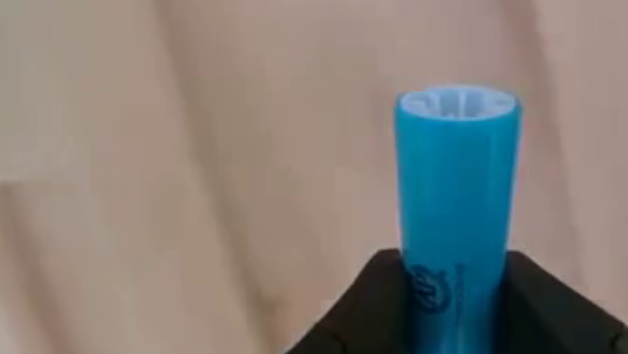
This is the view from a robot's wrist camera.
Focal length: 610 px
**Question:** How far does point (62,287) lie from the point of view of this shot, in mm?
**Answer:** I'd estimate 255 mm.

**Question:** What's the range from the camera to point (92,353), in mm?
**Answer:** 261 mm, roughly.

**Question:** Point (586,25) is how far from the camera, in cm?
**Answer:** The depth is 22.7 cm.

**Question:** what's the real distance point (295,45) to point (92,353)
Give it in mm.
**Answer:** Around 151 mm.

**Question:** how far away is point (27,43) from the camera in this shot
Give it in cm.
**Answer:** I'd estimate 23.6 cm.

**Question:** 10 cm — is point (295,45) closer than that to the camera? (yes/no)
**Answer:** No.

